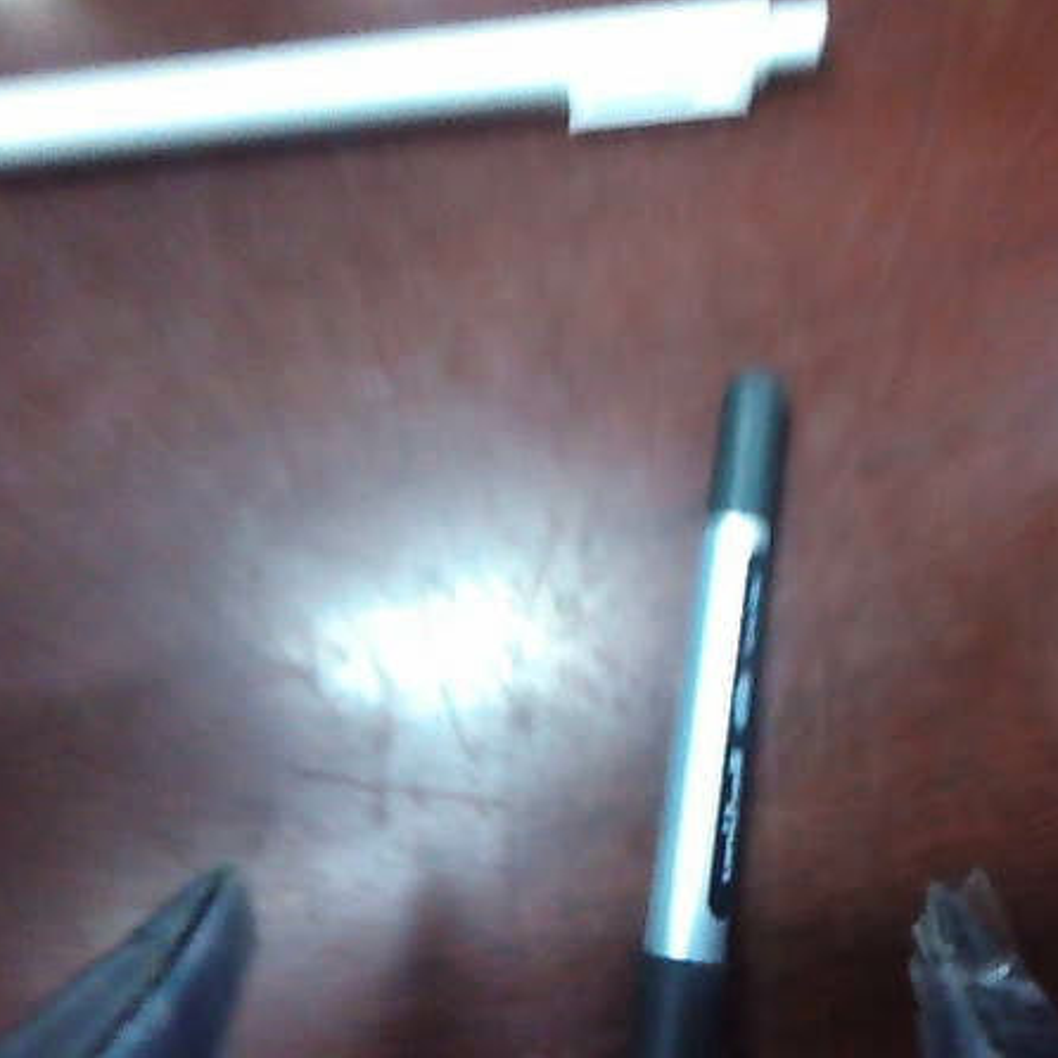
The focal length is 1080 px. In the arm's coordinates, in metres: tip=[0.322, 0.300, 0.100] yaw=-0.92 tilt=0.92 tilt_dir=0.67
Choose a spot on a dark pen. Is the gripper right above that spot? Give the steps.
Dark pen: at (712, 703)
Spot straight below the gripper: (622, 905)
Offset right in the picture ~ 0.012 m
Offset up in the picture ~ 0.025 m
Picture right, in the arm's axes = (cos(yaw), sin(yaw)) = (cos(-0.92), sin(-0.92)) = (0.606, -0.796)
Picture up, in the arm's axes = (-sin(yaw), cos(yaw)) = (0.796, 0.606)
Move = offset right * picture right + offset up * picture up = 0.012 * (0.606, -0.796) + 0.025 * (0.796, 0.606) = (0.027, 0.006) m
New position = tip + move = (0.322, 0.300) + (0.027, 0.006) = (0.349, 0.306) m
Length of the move = sqrt(0.027**2 + 0.006**2) = 0.028 m
Lined up (within 0.02 m)? 0.028 >= 0.02, so no
